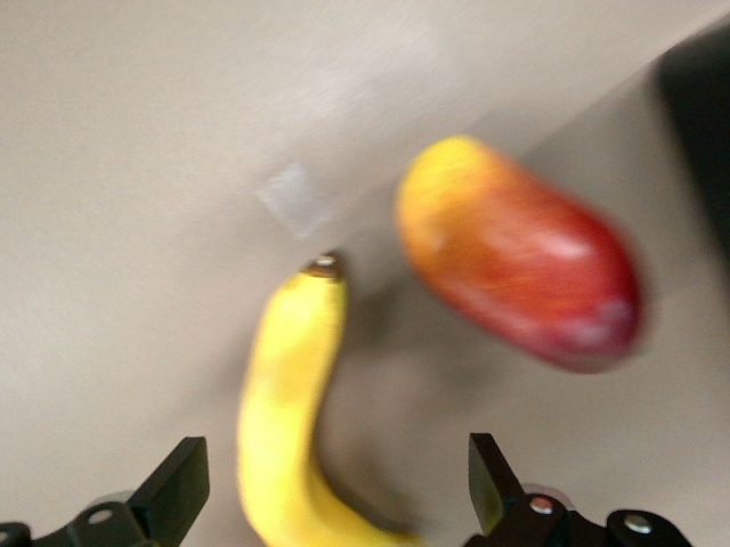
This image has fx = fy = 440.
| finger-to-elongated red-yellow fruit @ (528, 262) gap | 96 mm. |
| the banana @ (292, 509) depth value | 212 mm. |
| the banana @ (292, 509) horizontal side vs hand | Left. |
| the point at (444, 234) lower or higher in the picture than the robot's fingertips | Higher. |
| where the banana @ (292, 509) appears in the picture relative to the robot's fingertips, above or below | Below. |
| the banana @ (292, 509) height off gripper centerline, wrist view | Down by 54 mm. |
